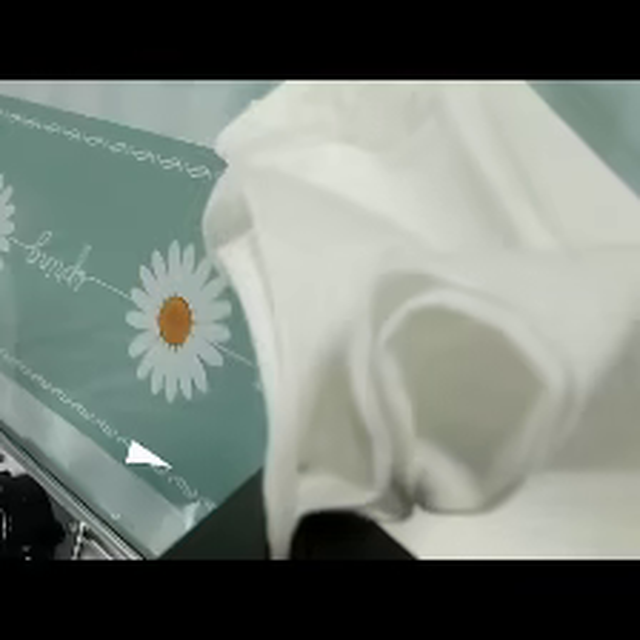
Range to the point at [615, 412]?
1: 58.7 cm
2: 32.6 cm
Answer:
2
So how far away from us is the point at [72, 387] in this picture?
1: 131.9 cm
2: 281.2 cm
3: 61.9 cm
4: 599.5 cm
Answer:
3
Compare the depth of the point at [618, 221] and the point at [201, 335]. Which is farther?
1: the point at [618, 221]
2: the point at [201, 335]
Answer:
2
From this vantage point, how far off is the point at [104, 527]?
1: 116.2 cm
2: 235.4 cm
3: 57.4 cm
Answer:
3
